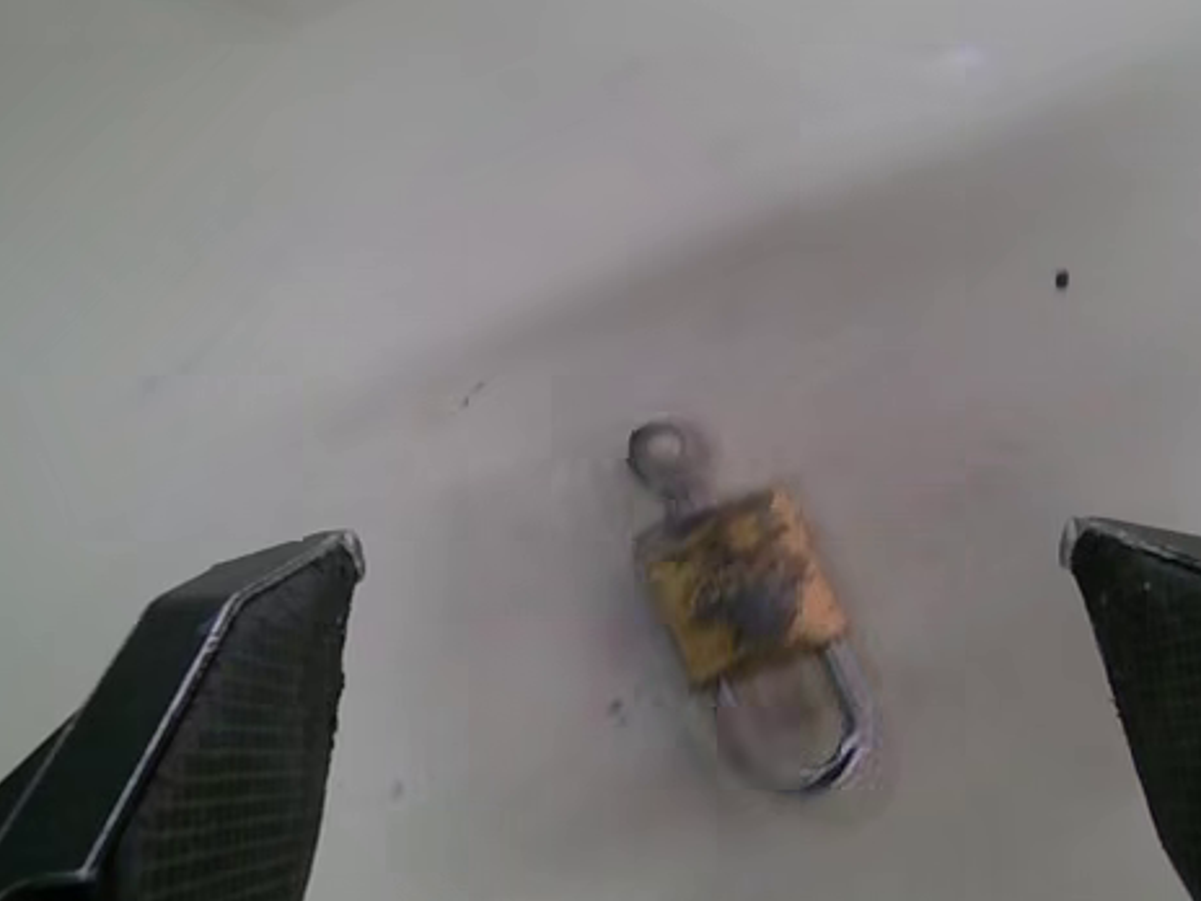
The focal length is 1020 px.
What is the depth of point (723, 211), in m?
0.15
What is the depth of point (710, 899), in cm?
11.7
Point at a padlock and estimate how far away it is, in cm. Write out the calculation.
Pixel: (746, 604)
Endpoints: (671, 634), (821, 571)
Size in the image = √((821 − 671)² + (634 − 571)²) = 163 px
Actual size ≈ 2.0 cm
Distance = focal length × actual size ÷ size in the image = 1020 × 2.0 ÷ 163 = 12.5 cm
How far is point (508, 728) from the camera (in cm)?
12.7
